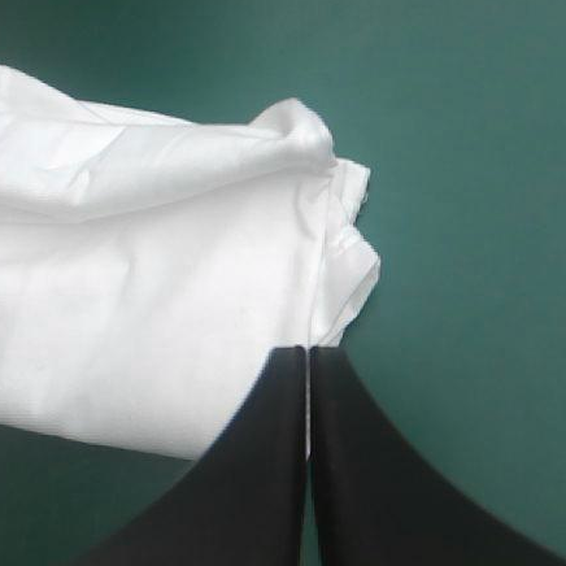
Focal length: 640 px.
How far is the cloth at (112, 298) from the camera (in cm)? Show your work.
True size ≈ 15.4 cm
Edges: (93, 441), (138, 110)
Size in pixels = √((138 − 93)² + (441 − 110)²) = 334 px
Distance from the camera = focal length × true size / size in pixels = 640 × 15.4 / 334 = 29.5 cm
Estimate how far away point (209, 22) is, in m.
0.338
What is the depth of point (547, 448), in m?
0.268
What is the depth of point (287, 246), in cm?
28.4
